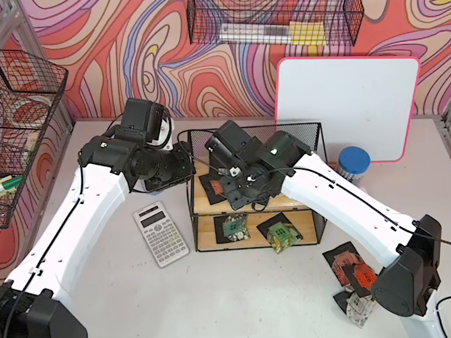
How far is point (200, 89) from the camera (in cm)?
118.7
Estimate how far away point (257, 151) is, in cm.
58.0
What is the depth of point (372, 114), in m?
1.01
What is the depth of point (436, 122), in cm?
123.3
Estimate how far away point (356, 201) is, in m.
0.54
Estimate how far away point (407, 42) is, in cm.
106.6
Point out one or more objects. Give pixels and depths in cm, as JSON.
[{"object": "white scientific calculator", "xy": [158, 231], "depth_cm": 97.1}, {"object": "white strip box in basket", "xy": [230, 35], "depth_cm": 83.6}, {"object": "white board pink frame", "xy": [370, 104], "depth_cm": 99.8}]
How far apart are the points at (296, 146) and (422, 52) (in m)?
0.71
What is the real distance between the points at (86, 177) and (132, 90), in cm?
70.2
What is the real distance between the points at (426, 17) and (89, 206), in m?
0.94
